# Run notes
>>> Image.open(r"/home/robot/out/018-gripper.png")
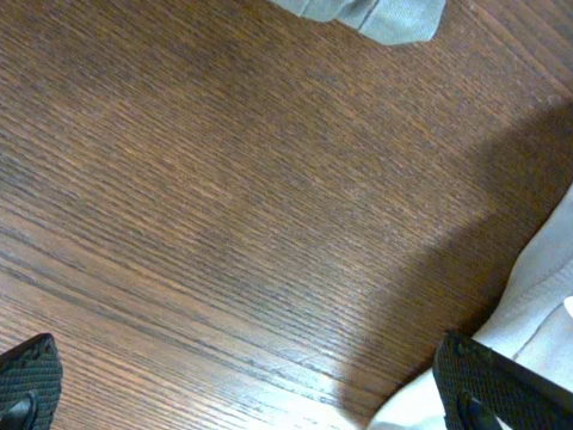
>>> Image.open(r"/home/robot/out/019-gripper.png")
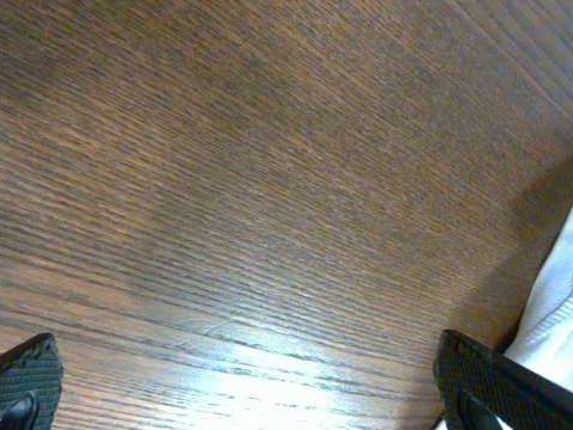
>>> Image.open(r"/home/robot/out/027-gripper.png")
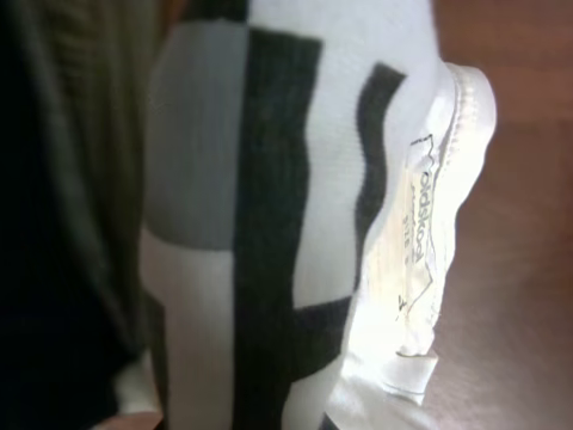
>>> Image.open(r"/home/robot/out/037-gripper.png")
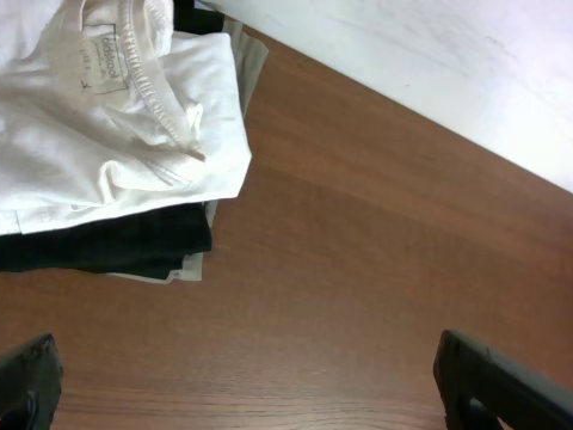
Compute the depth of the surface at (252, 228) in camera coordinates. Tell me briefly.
Depth: 41.6 cm.
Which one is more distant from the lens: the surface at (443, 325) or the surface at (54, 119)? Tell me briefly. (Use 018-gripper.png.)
The surface at (443, 325) lies farther out.
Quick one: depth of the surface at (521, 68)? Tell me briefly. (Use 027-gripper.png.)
The depth is 26.2 cm.
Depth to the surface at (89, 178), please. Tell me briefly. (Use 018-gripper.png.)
12.8 cm from the camera.
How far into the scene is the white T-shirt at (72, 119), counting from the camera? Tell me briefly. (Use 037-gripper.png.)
Approximately 24.4 cm.
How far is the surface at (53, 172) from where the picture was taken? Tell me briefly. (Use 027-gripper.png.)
Around 18.4 cm.
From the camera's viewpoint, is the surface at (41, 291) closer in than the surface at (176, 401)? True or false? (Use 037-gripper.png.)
True.
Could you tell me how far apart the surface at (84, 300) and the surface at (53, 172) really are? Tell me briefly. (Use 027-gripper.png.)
Roughly 6.7 cm.
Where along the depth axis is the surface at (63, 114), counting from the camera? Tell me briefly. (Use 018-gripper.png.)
Maybe 12.3 cm.
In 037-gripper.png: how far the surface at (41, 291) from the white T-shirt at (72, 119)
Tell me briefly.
That's roughly 15.7 cm.
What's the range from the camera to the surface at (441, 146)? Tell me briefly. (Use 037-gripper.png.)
58.1 cm, roughly.
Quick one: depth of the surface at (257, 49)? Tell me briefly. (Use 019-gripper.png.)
Looks like 12.6 cm.
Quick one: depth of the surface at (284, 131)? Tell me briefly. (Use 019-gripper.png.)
Close to 13.5 cm.
